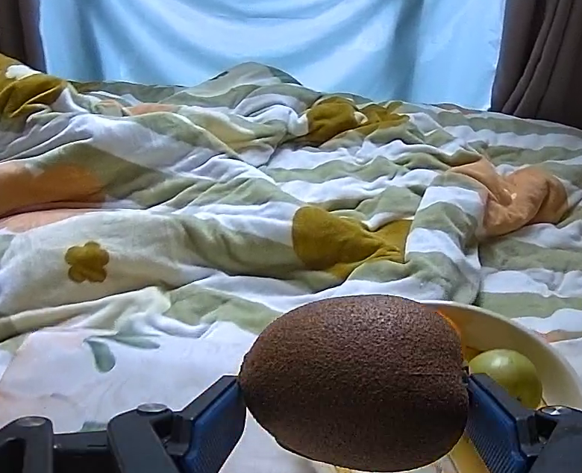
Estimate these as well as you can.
Q1. Out of point [224, 142] and point [324, 84], which one is the farther away?
A1. point [324, 84]

Q2. Figure out whether point [539, 37] or point [100, 99] is nearer the camera.
A2. point [100, 99]

Q3. How far from the camera would you say point [171, 231] is?
A3. 0.786 meters

